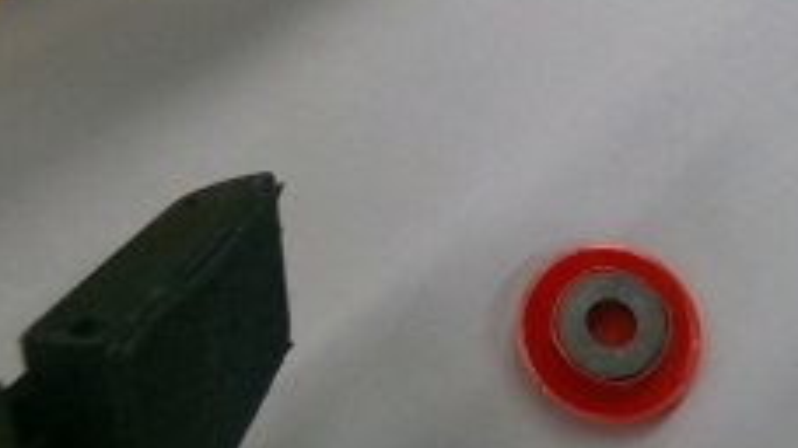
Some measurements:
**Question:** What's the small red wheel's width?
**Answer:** around 0.03 m

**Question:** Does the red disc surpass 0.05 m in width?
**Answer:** no

